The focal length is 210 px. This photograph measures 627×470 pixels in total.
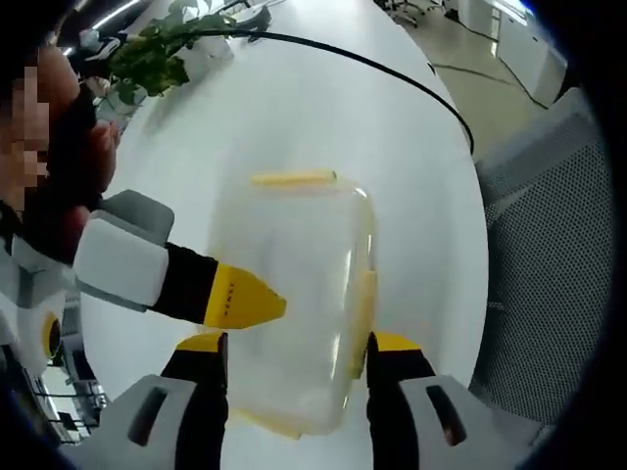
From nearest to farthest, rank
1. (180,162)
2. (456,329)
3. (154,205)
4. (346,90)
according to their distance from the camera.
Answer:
(154,205) → (456,329) → (346,90) → (180,162)

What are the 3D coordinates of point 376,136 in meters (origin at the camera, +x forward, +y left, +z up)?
(0.209, -0.079, 0.116)

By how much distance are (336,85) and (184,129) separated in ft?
1.11

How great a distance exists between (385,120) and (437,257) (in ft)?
0.55

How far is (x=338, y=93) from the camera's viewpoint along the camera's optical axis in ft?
0.80

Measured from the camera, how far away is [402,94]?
0.695 feet

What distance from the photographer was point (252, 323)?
0.272 ft

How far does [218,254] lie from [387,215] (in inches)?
7.74

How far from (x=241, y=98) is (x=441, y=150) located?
1.138ft

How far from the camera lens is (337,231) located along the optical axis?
0.652ft

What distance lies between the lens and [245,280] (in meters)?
0.08

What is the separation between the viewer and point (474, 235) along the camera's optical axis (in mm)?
153

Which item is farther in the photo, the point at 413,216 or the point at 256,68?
the point at 256,68

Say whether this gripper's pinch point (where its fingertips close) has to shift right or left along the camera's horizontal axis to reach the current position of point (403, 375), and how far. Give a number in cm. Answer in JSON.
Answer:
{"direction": "right", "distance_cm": 4.0}

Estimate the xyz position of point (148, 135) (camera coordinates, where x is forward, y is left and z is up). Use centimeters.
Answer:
(46.6, 52.0, 33.3)

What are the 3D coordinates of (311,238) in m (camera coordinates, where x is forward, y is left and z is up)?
(0.206, -0.003, -0.001)

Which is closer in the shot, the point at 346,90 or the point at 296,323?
the point at 296,323

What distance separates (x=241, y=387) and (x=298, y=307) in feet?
0.43

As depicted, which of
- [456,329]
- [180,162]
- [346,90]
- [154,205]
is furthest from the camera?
[180,162]

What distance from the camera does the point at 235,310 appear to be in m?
0.08

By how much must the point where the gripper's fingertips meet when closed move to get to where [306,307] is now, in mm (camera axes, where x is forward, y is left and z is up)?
(67, -1, -17)

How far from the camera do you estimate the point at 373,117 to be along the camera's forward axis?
216mm

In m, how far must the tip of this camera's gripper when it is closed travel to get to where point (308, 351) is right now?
0.08

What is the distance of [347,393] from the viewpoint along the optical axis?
0.516ft

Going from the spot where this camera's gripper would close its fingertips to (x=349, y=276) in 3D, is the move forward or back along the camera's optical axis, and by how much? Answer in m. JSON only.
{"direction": "forward", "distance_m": 0.061}

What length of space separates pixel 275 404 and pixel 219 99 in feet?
1.75

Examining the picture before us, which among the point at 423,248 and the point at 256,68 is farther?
the point at 256,68
